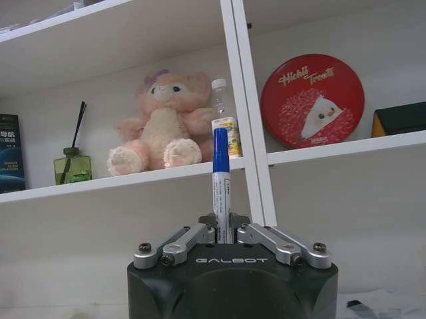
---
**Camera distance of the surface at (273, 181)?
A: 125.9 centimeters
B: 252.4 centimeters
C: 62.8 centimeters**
C

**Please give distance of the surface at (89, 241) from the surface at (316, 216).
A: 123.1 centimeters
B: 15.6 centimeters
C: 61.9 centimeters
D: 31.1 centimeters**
C

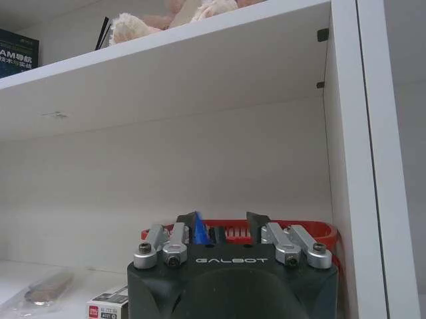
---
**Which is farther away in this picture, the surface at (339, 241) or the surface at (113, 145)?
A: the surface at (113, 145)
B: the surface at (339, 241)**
A

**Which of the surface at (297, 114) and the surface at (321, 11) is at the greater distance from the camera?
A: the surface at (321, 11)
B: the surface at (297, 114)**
B

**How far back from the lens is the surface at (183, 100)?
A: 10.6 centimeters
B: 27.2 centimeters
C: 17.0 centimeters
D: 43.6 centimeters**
D

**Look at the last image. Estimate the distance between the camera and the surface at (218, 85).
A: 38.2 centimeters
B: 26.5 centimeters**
A

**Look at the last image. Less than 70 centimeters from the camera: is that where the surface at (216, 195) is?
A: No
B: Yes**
B

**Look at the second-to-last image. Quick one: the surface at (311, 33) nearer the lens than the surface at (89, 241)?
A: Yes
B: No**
A

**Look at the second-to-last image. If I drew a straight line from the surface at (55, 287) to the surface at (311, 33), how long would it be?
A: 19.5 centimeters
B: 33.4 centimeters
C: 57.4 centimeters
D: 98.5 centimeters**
D

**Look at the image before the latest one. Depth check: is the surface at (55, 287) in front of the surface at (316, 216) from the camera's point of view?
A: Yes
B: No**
B

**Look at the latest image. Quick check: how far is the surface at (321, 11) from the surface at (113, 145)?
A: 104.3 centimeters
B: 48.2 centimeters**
B

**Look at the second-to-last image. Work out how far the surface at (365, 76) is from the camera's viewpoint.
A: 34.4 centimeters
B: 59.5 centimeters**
B

